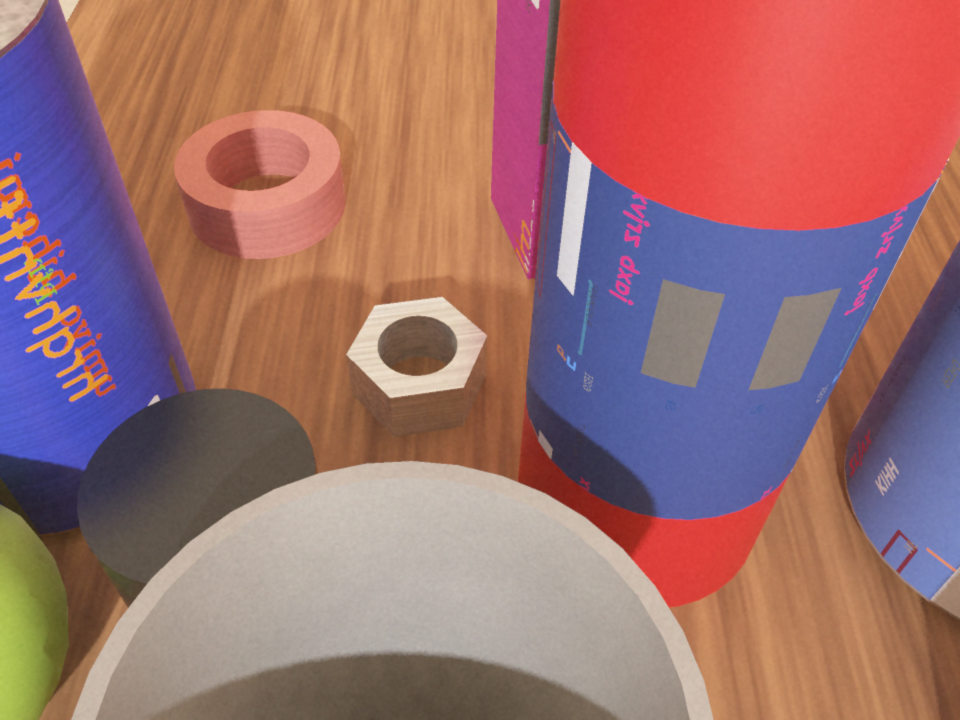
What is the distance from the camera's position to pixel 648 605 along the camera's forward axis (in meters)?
0.125

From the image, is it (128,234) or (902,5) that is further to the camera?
(128,234)

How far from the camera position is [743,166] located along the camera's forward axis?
114mm

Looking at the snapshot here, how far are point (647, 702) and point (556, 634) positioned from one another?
0.076 feet

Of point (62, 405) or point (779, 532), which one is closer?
point (62, 405)

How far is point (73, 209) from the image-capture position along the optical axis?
0.166m

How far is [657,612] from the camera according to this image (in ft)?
0.409

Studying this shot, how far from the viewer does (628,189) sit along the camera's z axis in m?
0.126

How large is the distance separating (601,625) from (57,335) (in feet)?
0.379

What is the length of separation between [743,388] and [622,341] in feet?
0.069

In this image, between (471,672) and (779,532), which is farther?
(779,532)

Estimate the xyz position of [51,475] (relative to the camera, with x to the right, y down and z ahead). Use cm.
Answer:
(-9.3, 2.5, 19.8)

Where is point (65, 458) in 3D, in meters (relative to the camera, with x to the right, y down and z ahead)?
(-0.090, 0.021, 0.196)

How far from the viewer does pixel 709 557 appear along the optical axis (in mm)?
193

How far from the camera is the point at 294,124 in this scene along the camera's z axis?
0.294 metres

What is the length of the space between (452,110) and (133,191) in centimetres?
11.5

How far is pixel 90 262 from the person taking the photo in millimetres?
174
